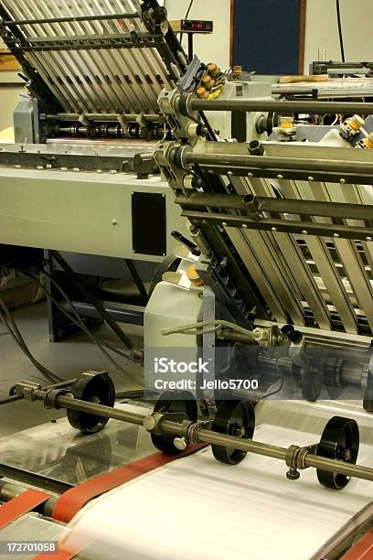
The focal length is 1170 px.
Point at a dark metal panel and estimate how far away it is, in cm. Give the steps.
Position in the image: (149, 223)
Edges: (146, 192), (152, 254)
Apparent size = sqrt((152 - 146)^2 + (254 - 192)^2) = 62 px
Physical size: about 12.9 cm
Depth = focal length * physical size / apparent size = 1170 * 12.9 / 62 = 243.4 cm
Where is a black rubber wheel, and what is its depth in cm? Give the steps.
Position in the image: (338, 449)
Edges: (331, 488), (344, 418)
Apparent size = sqrt((344 - 331)^2 + (488 - 418)^2) = 71 px
Physical size: about 10.5 cm
Depth = focal length * physical size / apparent size = 1170 * 10.5 / 71 = 173.0 cm
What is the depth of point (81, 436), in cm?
193.7
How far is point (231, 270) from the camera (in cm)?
197.1
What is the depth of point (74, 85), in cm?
300.0
